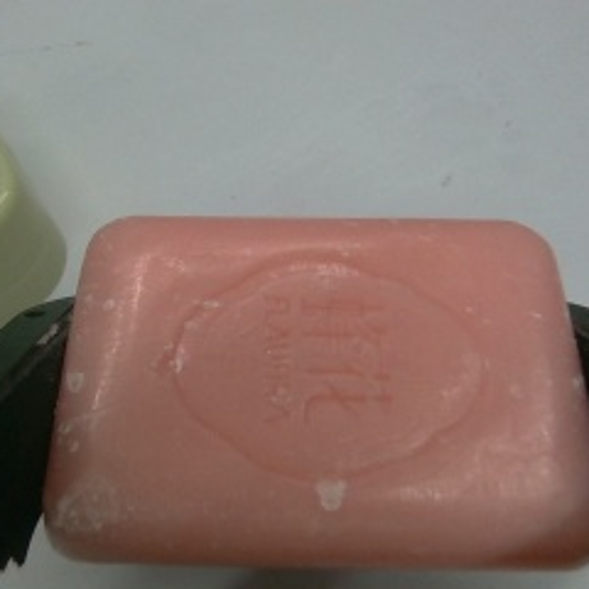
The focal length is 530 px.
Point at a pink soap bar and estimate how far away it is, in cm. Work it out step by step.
Pixel: (322, 406)
Edges: (62, 392), (582, 392)
Size in pixels = 582 - 62 = 520 px
True size ≈ 7.2 cm
Distance = focal length * true size / size in pixels = 530 * 7.2 / 520 = 7.3 cm
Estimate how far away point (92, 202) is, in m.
0.171
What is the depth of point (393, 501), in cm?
6.6
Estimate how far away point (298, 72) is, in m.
0.200
